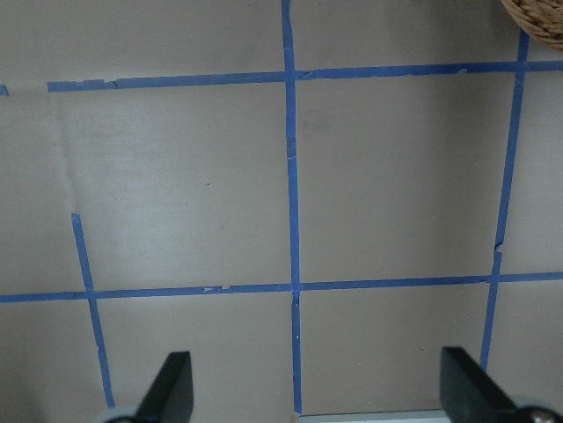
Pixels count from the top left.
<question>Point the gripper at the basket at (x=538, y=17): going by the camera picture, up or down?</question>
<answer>up</answer>
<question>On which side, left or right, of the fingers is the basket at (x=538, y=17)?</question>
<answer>right</answer>
